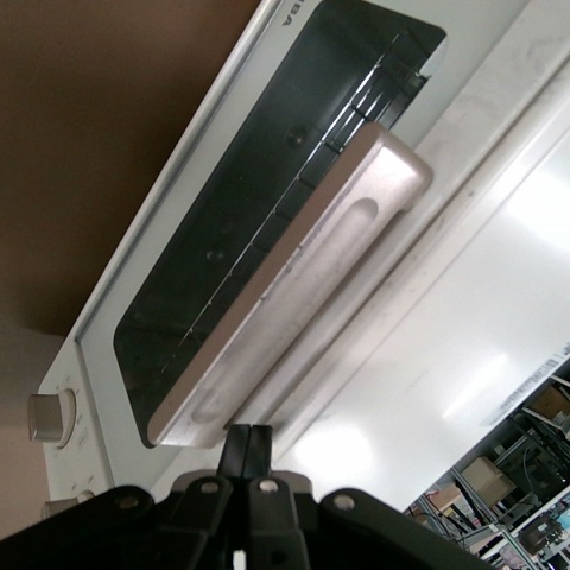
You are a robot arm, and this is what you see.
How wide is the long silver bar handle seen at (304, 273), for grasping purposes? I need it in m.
0.026m
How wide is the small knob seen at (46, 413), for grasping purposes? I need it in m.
0.029m
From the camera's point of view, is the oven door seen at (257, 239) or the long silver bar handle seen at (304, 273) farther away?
The oven door
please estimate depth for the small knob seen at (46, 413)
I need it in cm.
28.4cm
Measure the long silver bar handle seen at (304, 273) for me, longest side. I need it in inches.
5.2in
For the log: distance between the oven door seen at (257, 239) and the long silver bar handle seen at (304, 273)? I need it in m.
0.123m
